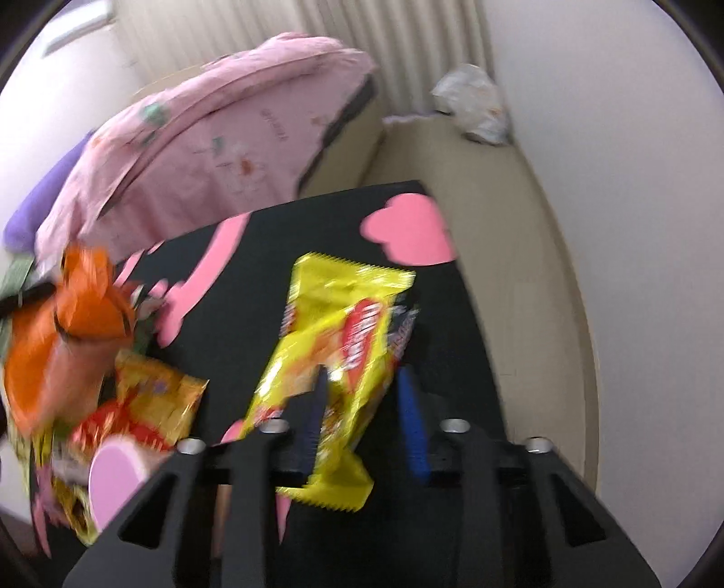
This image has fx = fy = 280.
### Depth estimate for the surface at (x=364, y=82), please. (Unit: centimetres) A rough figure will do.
101

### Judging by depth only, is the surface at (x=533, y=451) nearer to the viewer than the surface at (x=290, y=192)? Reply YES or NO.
YES

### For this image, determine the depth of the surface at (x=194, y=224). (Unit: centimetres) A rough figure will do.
36

